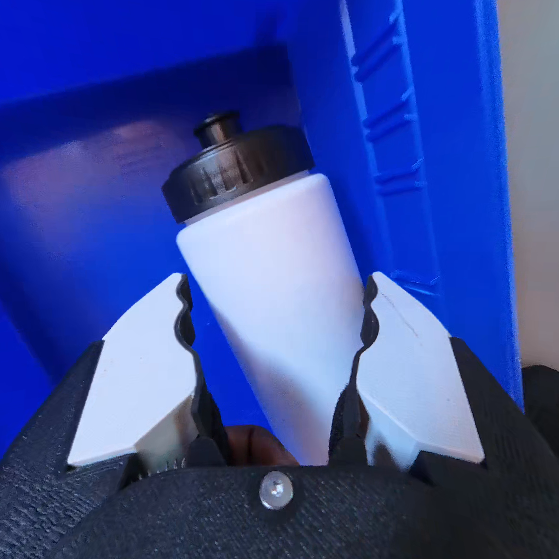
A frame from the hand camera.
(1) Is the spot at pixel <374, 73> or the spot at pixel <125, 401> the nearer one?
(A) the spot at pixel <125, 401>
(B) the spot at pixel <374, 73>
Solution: A
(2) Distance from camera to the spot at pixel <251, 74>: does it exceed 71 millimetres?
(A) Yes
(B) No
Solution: A
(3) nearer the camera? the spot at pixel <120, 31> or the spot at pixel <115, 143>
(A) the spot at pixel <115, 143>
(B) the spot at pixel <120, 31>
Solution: B
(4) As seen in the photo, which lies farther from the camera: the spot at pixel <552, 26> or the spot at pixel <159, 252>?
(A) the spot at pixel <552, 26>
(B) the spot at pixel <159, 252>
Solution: A
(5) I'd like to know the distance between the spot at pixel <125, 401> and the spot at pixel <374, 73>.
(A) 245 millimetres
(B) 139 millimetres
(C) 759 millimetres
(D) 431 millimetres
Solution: B
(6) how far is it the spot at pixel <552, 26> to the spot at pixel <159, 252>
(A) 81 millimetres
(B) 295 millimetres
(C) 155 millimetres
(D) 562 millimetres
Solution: B
